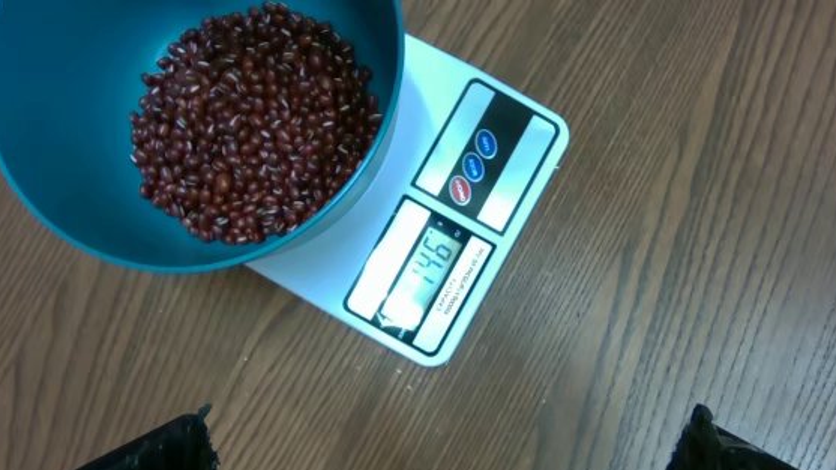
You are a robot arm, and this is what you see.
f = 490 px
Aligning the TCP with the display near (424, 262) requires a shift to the left.
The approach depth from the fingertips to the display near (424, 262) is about 16.0 centimeters.
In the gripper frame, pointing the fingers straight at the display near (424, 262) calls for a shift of 1.5 centimeters left and 3.5 centimeters down.
